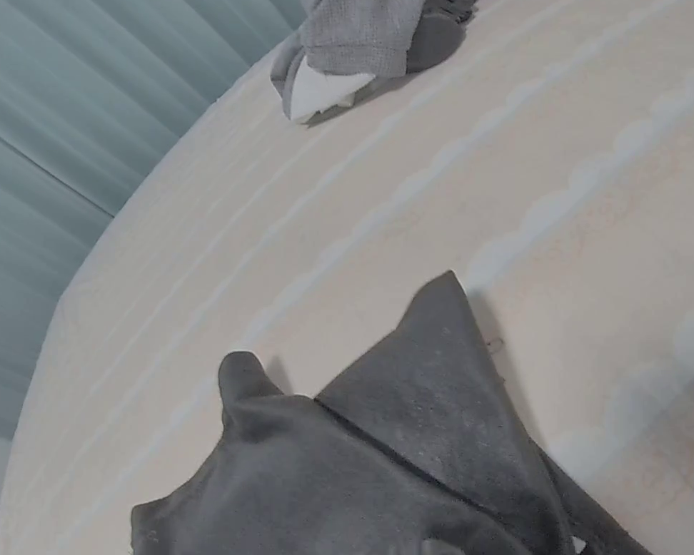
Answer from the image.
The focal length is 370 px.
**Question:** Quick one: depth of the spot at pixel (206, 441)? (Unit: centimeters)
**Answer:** 19.1 centimeters.

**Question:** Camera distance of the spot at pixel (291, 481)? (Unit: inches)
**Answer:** 4.7 inches.

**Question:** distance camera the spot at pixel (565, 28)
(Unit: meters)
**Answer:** 0.215 meters.

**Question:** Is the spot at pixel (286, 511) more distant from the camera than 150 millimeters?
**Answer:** No.

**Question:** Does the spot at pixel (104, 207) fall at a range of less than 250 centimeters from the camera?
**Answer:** Yes.

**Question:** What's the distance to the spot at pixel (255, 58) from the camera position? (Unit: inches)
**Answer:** 53.6 inches.

